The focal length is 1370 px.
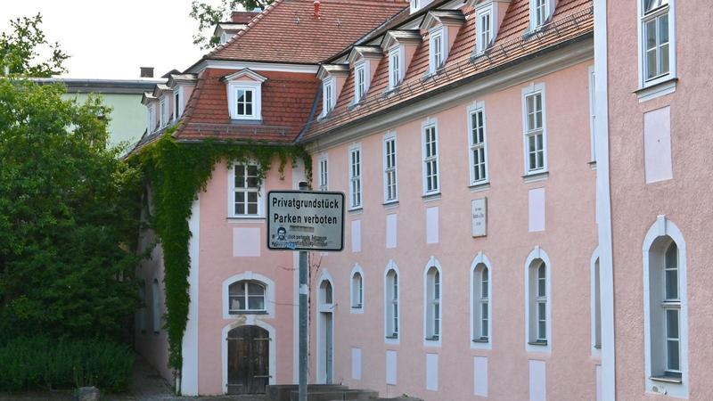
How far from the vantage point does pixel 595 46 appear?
1623cm

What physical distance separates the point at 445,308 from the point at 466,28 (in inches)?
224

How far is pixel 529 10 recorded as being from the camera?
24578 millimetres

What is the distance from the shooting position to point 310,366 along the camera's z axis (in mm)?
35656

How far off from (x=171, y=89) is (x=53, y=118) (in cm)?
398

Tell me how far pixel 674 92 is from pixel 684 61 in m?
0.37

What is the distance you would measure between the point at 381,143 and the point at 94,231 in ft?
31.3

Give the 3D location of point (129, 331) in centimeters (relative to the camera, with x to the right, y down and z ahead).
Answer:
(-727, 419, 4391)

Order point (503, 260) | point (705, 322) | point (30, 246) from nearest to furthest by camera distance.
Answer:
point (705, 322) → point (503, 260) → point (30, 246)

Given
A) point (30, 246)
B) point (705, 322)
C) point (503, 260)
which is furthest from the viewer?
point (30, 246)

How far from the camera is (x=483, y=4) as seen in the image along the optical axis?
1040 inches

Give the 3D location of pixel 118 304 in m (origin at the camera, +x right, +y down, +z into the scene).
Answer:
(-6.41, 2.79, 36.81)

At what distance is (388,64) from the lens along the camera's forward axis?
3184 centimetres

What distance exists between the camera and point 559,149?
22.8 metres

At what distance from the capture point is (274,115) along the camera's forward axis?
36.9m

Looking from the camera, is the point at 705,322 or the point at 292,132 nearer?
the point at 705,322

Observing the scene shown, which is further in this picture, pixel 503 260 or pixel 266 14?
pixel 266 14

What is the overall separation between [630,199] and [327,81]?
2093cm

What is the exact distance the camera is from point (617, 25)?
1566 cm

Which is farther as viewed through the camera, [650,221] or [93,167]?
[93,167]

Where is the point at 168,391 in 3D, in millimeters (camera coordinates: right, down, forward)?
(-5021, 5092, 36469)

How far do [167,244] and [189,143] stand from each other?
2744mm

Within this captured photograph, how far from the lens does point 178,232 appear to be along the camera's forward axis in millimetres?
35688
